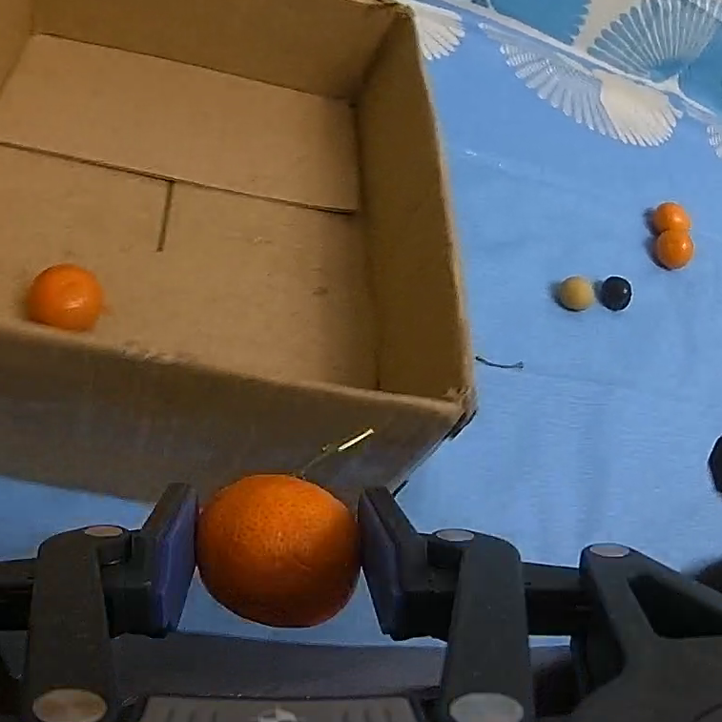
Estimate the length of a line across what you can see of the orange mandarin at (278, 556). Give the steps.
Physical size ≈ 3.0 cm
Edges: (278, 474), (278, 627)
Size in the image = 627 - 474 = 153 px
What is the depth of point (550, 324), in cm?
50.9
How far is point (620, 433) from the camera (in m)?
0.468
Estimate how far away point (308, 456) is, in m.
0.315
